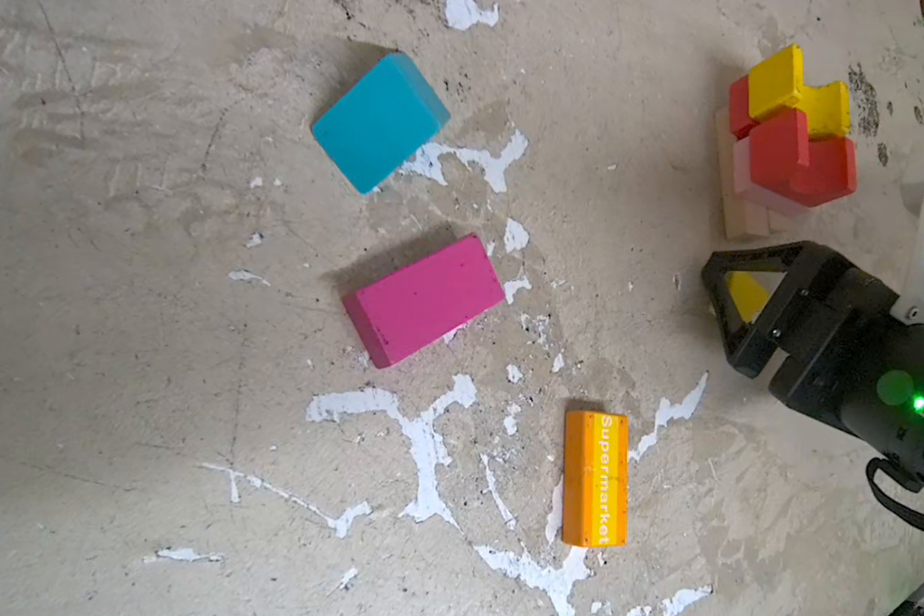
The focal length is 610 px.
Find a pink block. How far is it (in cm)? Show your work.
Pixel: (445, 289)
Edge pixels: (360, 335), (493, 268)
Size in the image = sqrt((493 - 360)^2 + (335 - 268)^2) = 149 px
True size ≈ 6.2 cm
Depth = focal length * true size / size in the image = 610 * 6.2 / 149 = 25.4 cm
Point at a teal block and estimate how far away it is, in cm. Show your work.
Pixel: (390, 114)
Edge pixels: (335, 162), (426, 81)
Size in the image = sqrt((426 - 335)^2 + (162 - 81)^2) = 122 px
True size ≈ 4.5 cm
Depth = focal length * true size / size in the image = 610 * 4.5 / 122 = 22.5 cm
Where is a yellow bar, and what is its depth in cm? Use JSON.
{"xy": [597, 433], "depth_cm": 28.5}
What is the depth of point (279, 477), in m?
0.216
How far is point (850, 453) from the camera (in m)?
0.451
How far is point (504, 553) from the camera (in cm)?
26.8
